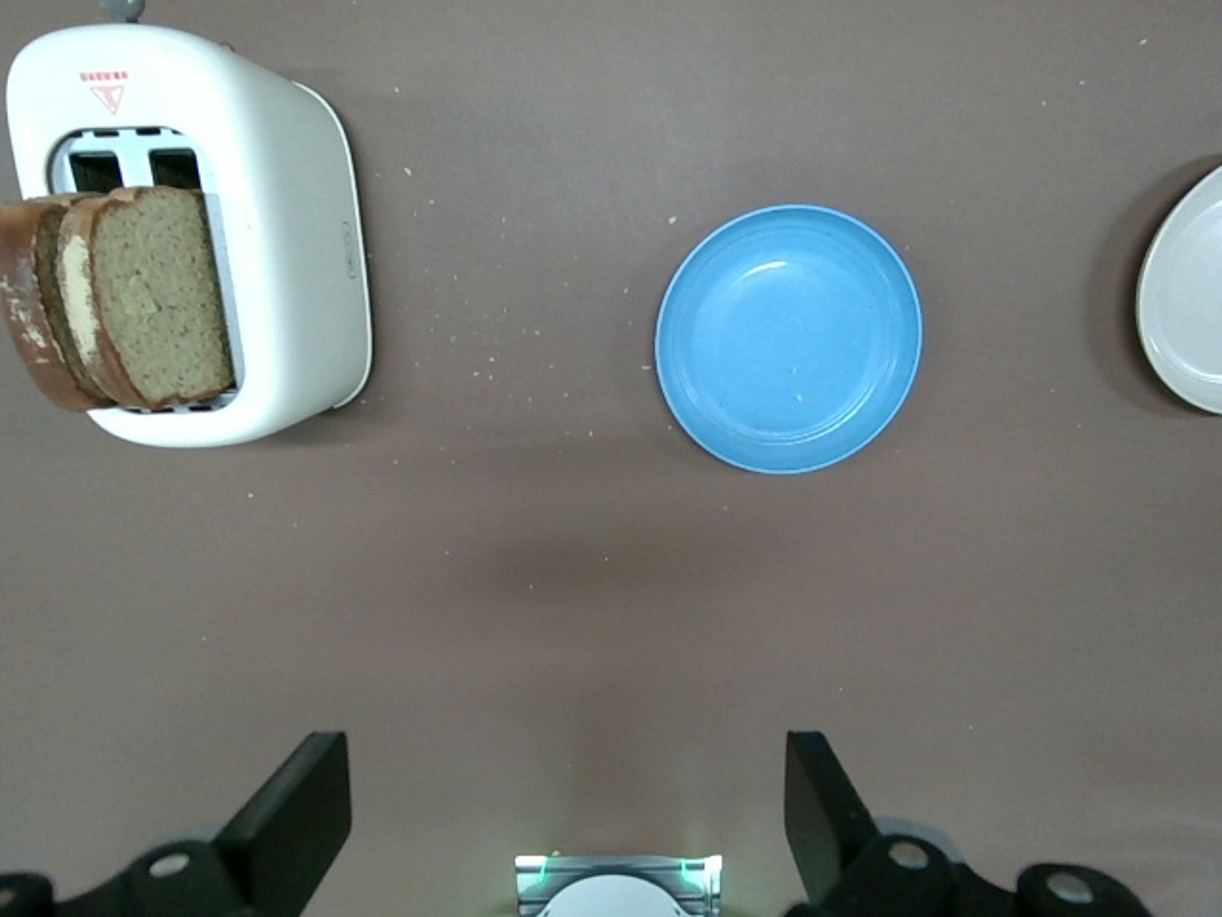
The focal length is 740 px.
Q1. How broad is the blue plate, in centimeters?
A1. 19.7 cm

Q2. Which is nearer in depth, the blue plate or the slice near <138, 266>?
A2. the slice

